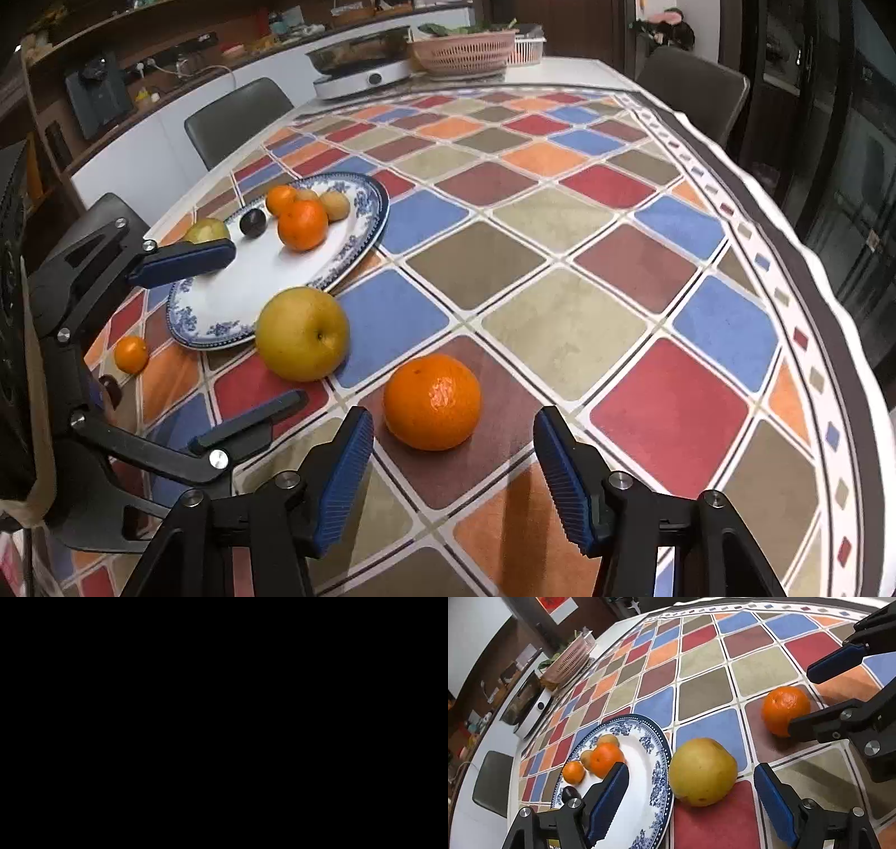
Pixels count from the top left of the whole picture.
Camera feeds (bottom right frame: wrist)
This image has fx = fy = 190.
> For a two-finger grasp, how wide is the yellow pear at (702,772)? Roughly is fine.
Best guess: 5 centimeters.
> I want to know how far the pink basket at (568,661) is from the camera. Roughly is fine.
The camera is 56 centimeters from the pink basket at (568,661).
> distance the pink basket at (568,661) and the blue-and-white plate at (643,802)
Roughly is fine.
It comes to 62 centimeters.
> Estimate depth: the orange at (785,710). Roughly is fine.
The orange at (785,710) sits about 12 centimeters away.
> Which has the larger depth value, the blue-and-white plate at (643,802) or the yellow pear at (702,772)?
The blue-and-white plate is further.
